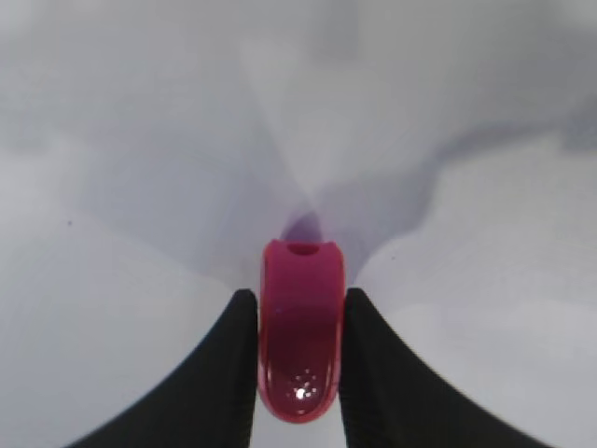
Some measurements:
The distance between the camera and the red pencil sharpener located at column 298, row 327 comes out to 105mm.
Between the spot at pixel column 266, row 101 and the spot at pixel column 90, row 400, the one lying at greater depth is the spot at pixel column 90, row 400.
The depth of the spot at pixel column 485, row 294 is 136mm.
